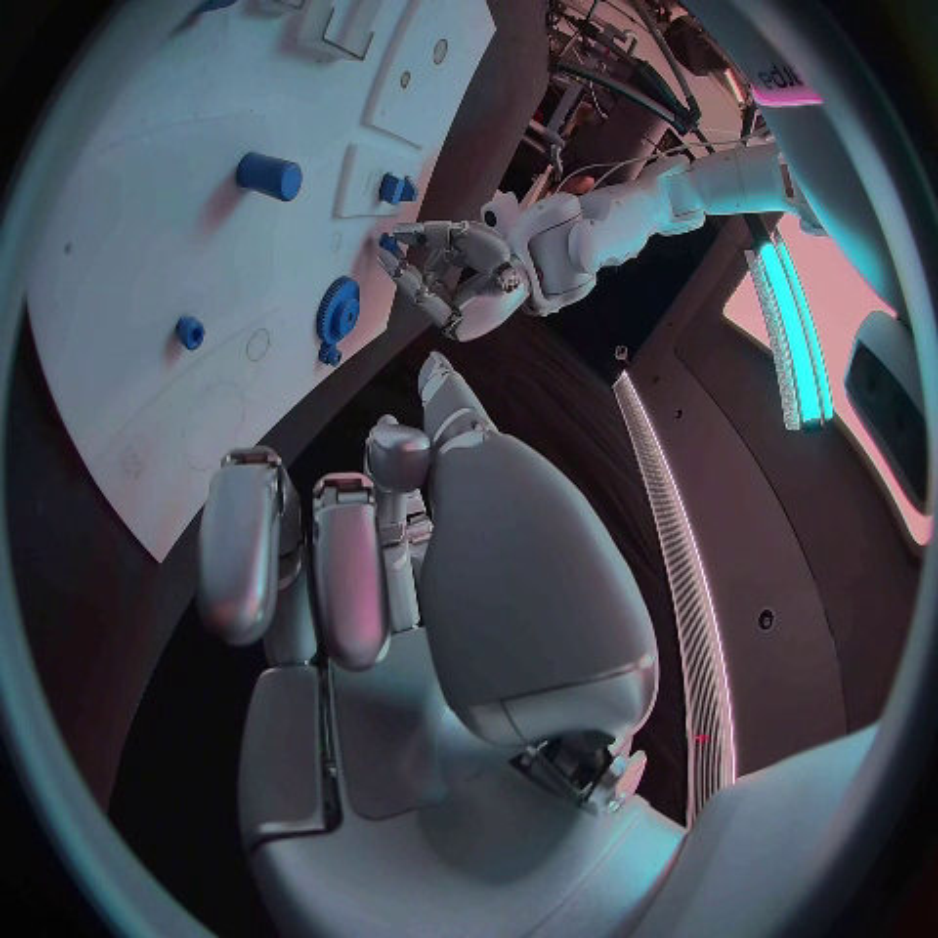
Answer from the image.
What would the blue gear at <337, 317> measure tip to tip? -> 78 millimeters
